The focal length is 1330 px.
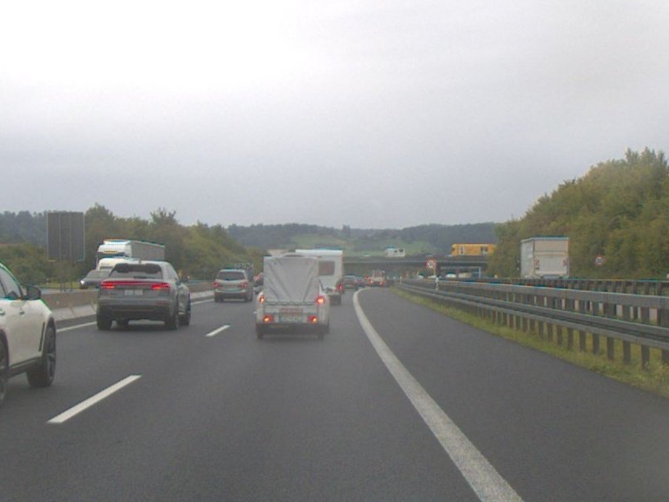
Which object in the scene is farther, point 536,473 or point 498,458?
point 498,458

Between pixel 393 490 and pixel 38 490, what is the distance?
2.50 metres

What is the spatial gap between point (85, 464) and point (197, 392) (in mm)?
6358

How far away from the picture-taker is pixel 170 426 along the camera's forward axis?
520 inches

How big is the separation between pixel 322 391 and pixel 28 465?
22.8 ft

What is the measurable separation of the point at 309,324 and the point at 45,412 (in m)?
15.5

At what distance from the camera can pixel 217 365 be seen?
21.5 metres

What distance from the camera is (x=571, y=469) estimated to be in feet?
34.2

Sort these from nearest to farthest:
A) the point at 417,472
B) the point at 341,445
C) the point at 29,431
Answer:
the point at 417,472
the point at 341,445
the point at 29,431

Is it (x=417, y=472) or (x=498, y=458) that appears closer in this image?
(x=417, y=472)

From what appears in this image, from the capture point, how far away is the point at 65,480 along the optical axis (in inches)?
384

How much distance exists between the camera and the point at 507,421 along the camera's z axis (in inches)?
536

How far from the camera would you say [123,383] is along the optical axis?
1787cm

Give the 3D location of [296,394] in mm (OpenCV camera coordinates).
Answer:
(-464, 1704, 16450)

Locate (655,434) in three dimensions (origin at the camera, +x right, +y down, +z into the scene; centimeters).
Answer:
(309, 168, 1269)

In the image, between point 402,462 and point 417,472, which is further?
point 402,462

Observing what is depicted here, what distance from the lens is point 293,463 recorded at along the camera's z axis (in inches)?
415

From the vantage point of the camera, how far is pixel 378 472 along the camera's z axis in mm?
10216

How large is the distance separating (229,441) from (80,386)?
5533 mm

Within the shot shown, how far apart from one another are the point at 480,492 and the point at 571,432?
3882 mm

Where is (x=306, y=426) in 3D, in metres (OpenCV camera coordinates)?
(-0.27, 1.66, 13.06)

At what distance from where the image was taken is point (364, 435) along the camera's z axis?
12.5 meters

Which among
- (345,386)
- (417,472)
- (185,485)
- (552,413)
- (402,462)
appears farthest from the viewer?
(345,386)
